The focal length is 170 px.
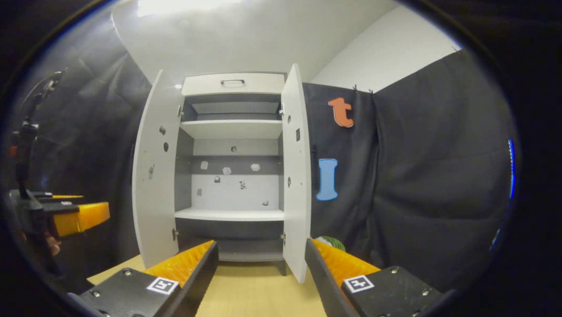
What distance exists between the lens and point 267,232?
0.92 m

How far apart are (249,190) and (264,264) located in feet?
1.58

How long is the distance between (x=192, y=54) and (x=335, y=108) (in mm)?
2017

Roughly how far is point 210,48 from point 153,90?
6.281 ft

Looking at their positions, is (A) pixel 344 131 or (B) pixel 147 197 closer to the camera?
(B) pixel 147 197

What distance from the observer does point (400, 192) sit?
0.94m

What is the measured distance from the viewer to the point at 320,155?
113.8cm

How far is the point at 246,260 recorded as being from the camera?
0.61 m

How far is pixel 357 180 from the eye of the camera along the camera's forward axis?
1124 millimetres

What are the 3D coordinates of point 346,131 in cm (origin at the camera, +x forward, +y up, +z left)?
(118.7, 23.0, -48.7)

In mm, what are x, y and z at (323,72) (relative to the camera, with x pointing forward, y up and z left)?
(2161, 1449, -659)

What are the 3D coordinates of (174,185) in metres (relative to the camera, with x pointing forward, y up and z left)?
(0.607, -0.122, 0.451)

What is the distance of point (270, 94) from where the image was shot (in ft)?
2.51

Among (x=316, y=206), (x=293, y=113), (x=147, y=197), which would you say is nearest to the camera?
(x=147, y=197)

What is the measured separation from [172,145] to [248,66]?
216.8 centimetres

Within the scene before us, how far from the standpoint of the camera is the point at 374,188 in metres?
1.15

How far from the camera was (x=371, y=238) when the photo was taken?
3.627 feet

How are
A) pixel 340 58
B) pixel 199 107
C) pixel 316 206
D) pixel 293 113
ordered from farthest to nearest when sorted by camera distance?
pixel 340 58
pixel 316 206
pixel 199 107
pixel 293 113

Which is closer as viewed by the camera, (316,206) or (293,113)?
(293,113)

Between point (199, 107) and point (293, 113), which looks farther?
point (199, 107)

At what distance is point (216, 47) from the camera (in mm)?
1657

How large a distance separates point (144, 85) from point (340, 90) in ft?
4.93

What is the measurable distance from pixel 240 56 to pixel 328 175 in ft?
6.88
